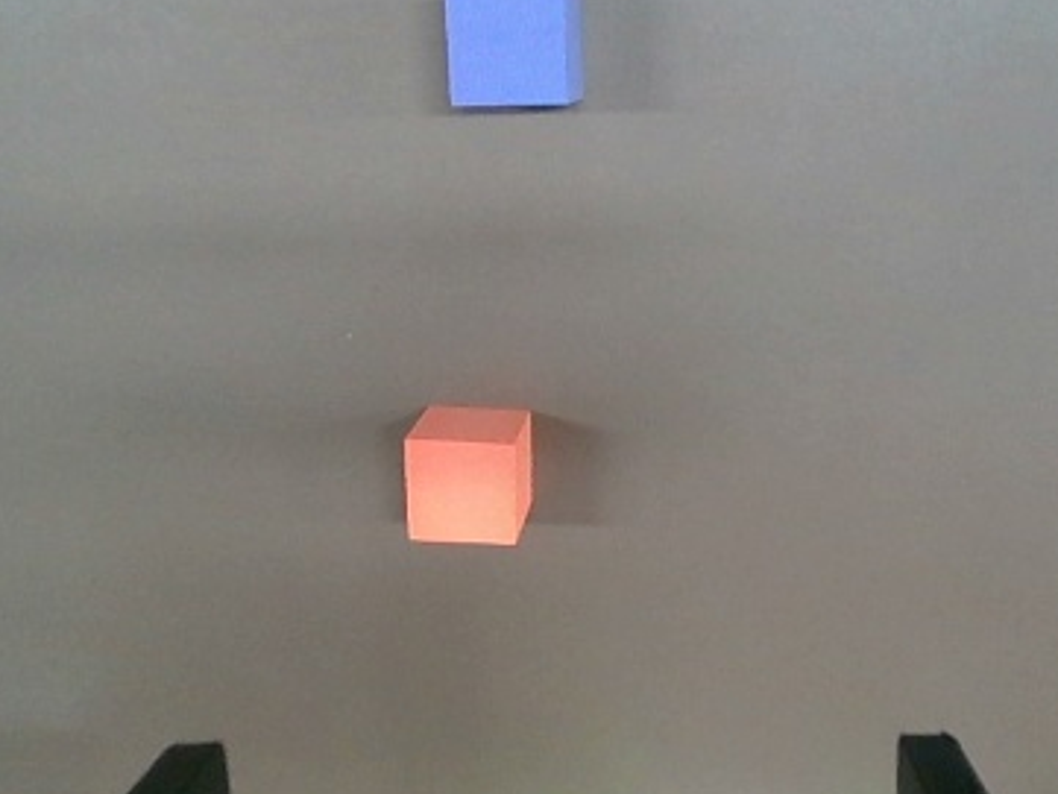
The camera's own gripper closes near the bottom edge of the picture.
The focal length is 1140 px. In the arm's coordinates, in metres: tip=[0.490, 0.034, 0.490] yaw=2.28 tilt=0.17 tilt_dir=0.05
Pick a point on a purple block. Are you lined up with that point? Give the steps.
Purple block: pixel (511, 42)
Spot straight below the gripper: (702, 234)
Gap right in the picture ≈ -0.092 m
Gap up in the picture ≈ 0.105 m
Picture right, in the arm's axes = (cos(yaw), sin(yaw)) = (cos(2.28), sin(2.28)) = (-0.651, 0.759)
Picture up, in the arm's axes = (-sin(yaw), cos(yaw)) = (-0.759, -0.651)
Move = gap right · picture right + gap up · picture up = -0.092 · (-0.651, 0.759) + 0.105 · (-0.759, -0.651) = (-0.020, -0.138) m
Target = tip + move = (0.490, 0.034) + (-0.020, -0.138) = (0.470, -0.104) m
Length of the move = √((-0.020)² + (-0.138)²) = 0.139 m
Lined up (within 0.02 m)? 0.139 ≥ 0.02, so no
